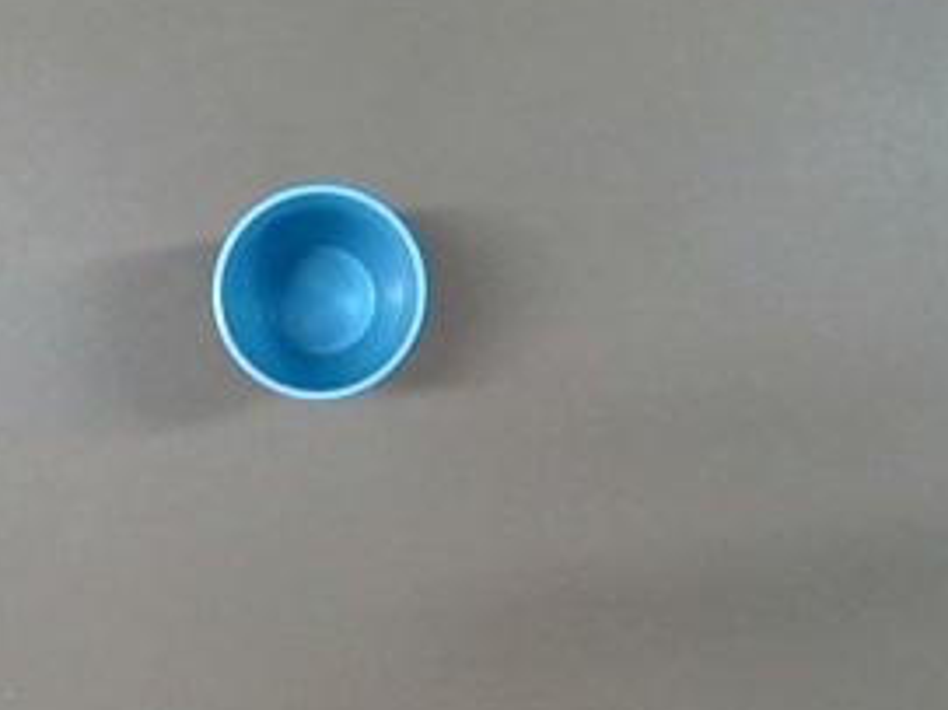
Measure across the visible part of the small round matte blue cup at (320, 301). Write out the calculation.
True span ~ 8.1 cm
Opposite edges: (320, 187), (320, 396)
Apparent span = 396 - 187 = 209 px
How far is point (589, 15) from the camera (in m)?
0.584
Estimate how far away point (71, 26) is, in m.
0.582
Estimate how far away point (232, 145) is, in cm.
59.0
